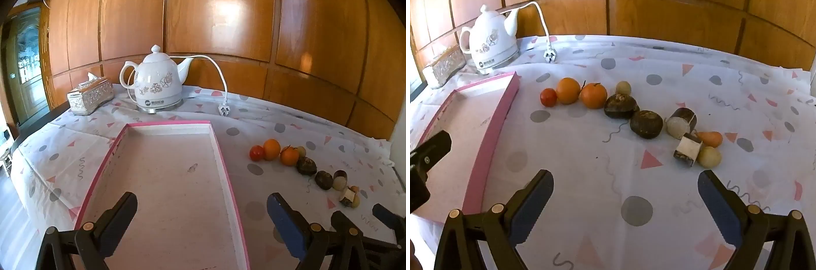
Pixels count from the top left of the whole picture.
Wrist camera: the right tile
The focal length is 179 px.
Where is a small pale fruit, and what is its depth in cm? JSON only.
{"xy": [624, 87], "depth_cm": 28.1}
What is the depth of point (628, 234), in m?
0.13
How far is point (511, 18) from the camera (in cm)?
35.0
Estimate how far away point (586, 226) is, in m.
0.13
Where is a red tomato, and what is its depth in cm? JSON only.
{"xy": [548, 98], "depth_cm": 24.8}
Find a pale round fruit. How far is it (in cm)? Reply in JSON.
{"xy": [709, 156], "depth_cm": 18.0}
